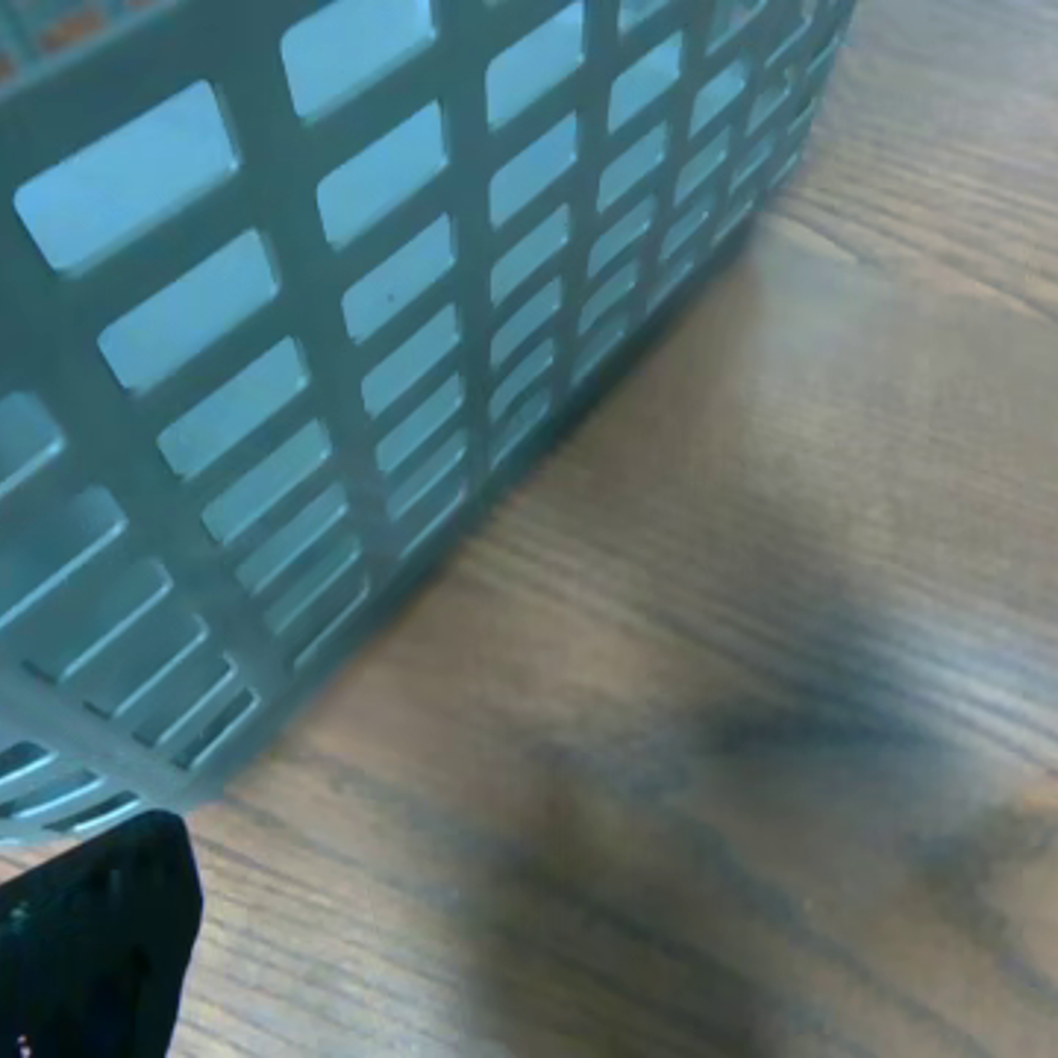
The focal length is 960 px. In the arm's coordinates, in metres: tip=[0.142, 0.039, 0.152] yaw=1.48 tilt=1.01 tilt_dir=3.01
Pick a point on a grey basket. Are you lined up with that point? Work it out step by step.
Grey basket: pixel (180, 483)
Spot straight below the gripper: (601, 1010)
Gap right in the picture ≈ -0.071 m
Gap up in the picture ≈ 0.061 m
Picture right, in the arm's axes = (cos(yaw), sin(yaw)) = (cos(1.48), sin(1.48)) = (0.091, 0.996)
Picture up, in the arm's axes = (-sin(yaw), cos(yaw)) = (-0.996, 0.091)
Move = gap right × picture right + gap up × picture up = -0.071 × (0.091, 0.996) + 0.061 × (-0.996, 0.091) = (-0.067, -0.065) m
Target = tip + move = (0.142, 0.039) + (-0.067, -0.065) = (0.075, -0.026) m
Distance to move = √((-0.067)² + (-0.065)²) = 0.093 m
Lined up (within 0.02 m)? 0.093 ≥ 0.02, so no
